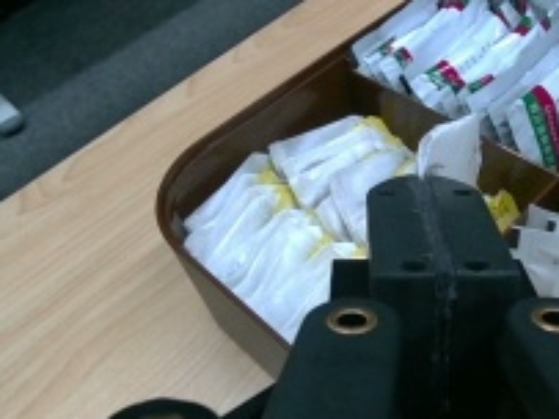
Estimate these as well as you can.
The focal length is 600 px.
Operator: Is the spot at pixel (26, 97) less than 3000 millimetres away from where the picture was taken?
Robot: yes
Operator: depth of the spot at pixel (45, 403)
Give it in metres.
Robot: 0.274 metres
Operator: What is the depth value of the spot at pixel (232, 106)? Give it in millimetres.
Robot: 391 millimetres
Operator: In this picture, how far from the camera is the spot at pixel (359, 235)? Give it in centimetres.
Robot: 25.5 centimetres
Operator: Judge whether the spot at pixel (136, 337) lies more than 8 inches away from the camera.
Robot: yes
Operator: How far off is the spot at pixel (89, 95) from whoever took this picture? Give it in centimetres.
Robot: 173.3 centimetres
